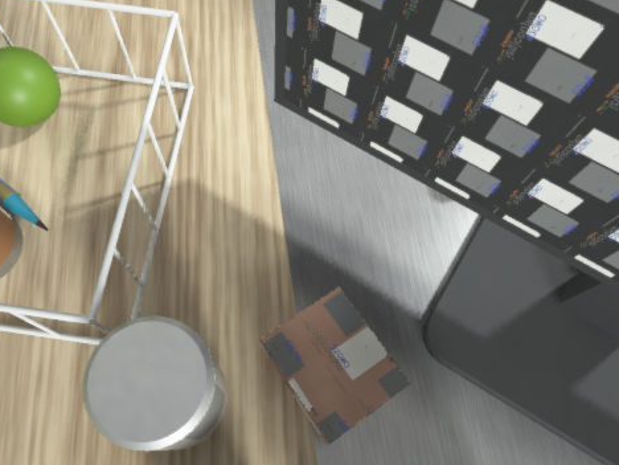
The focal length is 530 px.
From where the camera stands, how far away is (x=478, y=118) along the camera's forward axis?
29.6 cm

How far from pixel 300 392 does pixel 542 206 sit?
19.9 centimetres

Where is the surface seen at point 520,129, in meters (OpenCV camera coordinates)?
(0.111, -0.054, 0.286)

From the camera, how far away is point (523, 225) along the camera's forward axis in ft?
1.16

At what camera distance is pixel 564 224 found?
33.0cm

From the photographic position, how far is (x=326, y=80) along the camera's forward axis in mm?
340

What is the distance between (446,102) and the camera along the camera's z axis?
0.982ft

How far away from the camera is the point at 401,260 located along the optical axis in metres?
0.45

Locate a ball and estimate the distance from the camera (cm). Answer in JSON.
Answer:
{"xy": [17, 86], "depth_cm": 41.6}

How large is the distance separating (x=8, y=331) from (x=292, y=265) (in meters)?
0.23

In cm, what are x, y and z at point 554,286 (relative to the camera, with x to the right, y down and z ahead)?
(19.6, 4.4, 43.5)

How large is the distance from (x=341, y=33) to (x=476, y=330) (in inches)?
9.71

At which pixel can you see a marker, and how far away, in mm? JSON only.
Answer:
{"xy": [1, 192], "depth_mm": 424}

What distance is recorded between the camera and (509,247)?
1.460 ft

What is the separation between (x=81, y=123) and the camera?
474mm

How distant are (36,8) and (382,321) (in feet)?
1.49

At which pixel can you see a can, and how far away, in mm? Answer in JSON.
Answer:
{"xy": [154, 386], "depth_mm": 289}
